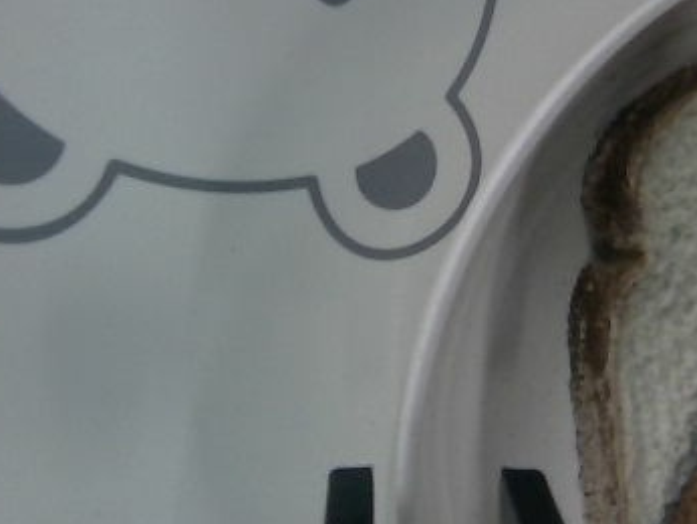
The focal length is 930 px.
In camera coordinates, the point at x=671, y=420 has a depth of 8 in.
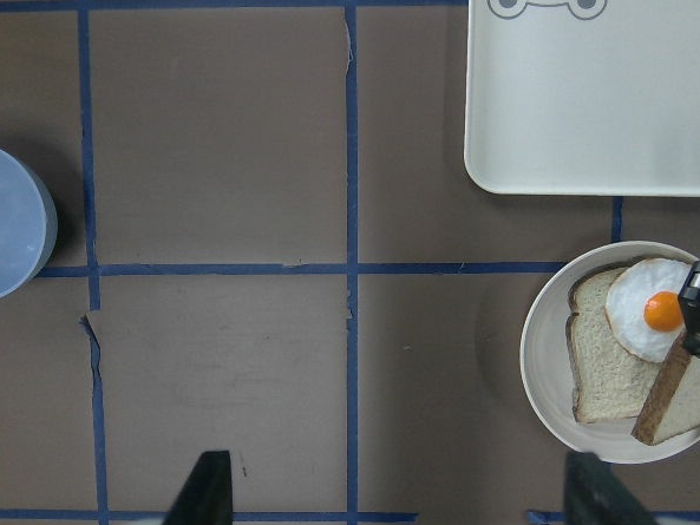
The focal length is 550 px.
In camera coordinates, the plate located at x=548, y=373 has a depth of 20 in.
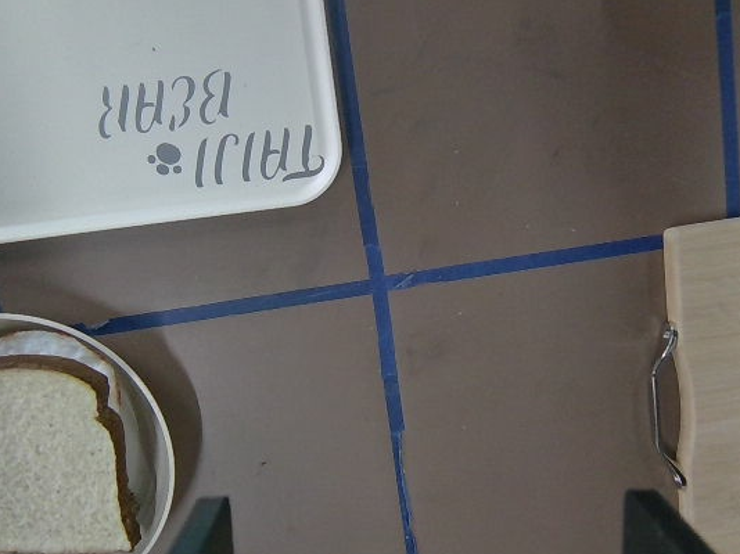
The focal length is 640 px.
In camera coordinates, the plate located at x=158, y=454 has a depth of 17 in.
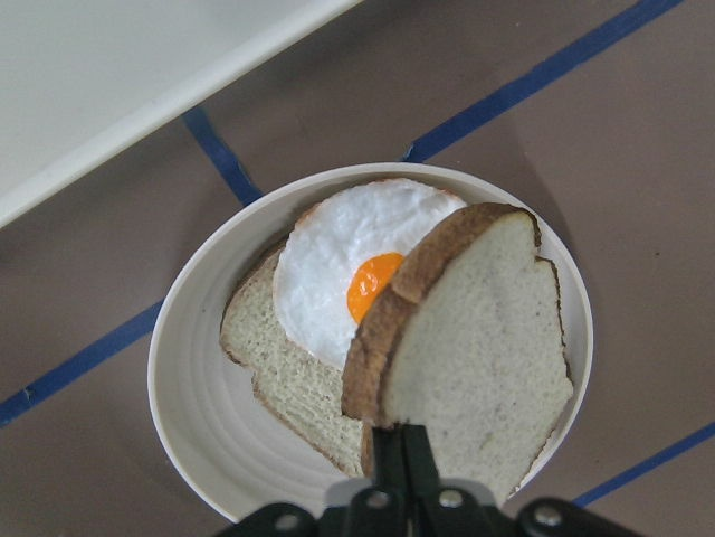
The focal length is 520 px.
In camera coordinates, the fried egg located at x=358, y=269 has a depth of 8 in.
